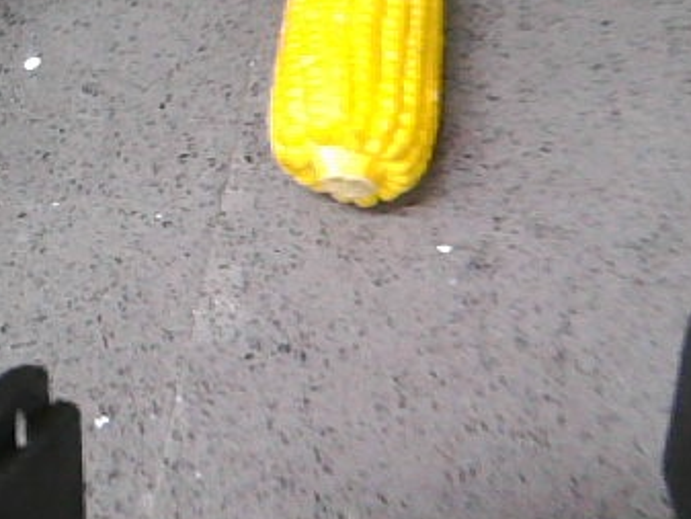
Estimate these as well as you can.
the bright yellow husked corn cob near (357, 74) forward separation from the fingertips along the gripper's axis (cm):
18.6
